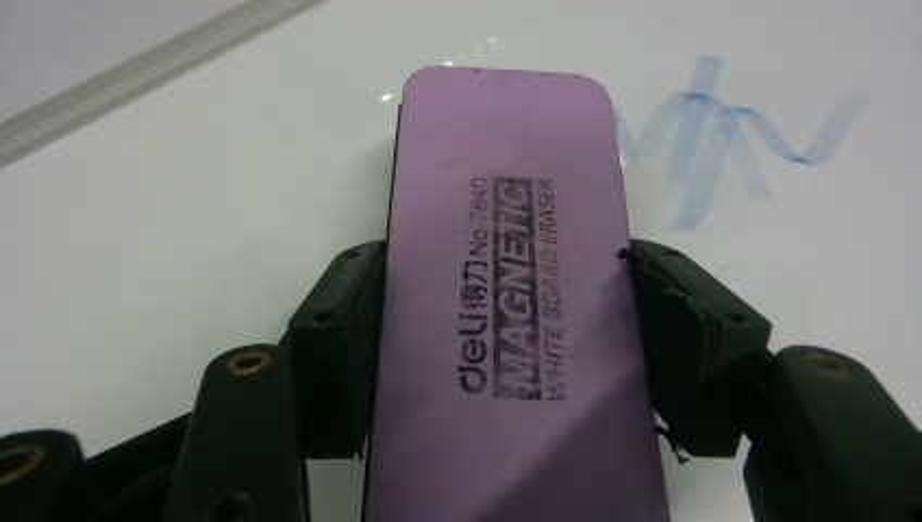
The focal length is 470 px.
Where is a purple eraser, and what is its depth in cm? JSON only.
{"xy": [514, 440], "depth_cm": 7.5}
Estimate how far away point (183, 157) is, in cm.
14.8
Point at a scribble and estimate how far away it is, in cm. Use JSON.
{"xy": [709, 125], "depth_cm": 14.4}
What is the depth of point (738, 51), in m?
0.155
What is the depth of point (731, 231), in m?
0.129
